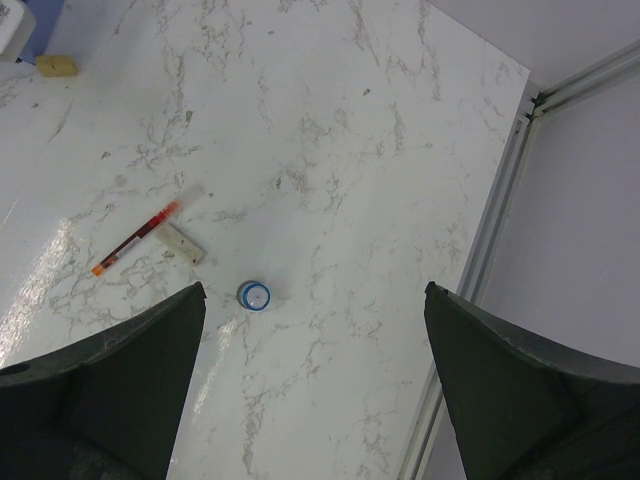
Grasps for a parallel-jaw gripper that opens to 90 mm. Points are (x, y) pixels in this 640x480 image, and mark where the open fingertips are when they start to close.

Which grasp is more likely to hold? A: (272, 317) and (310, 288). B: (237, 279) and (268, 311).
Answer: B

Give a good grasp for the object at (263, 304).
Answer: [[243, 316], [262, 274]]

